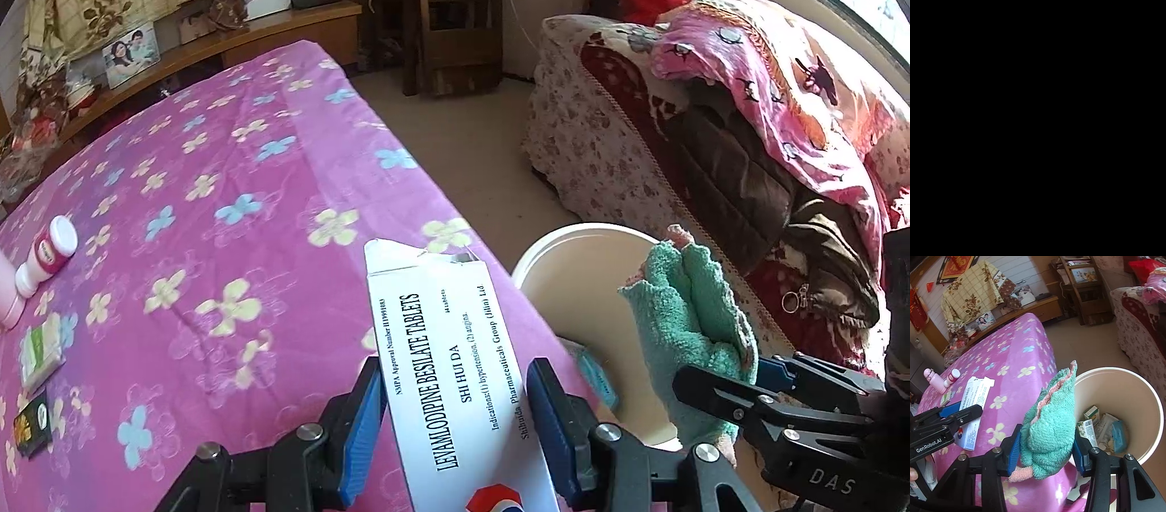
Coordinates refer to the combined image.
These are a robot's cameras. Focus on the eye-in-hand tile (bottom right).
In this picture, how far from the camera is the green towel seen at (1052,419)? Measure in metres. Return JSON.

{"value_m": 0.094}

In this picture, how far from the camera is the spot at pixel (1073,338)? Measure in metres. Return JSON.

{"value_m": 1.116}

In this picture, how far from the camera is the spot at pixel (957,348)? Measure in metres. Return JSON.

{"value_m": 1.378}

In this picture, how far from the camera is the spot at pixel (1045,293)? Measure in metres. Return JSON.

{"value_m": 1.295}

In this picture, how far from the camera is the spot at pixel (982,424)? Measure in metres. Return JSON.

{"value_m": 0.225}

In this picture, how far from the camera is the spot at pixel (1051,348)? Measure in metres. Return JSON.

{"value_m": 0.688}

